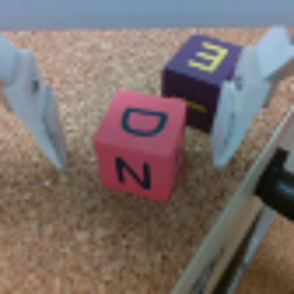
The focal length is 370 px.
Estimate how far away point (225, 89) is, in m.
0.169
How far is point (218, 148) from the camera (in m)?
0.181
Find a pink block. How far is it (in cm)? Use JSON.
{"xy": [138, 141], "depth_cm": 15.6}
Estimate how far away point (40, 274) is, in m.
0.157
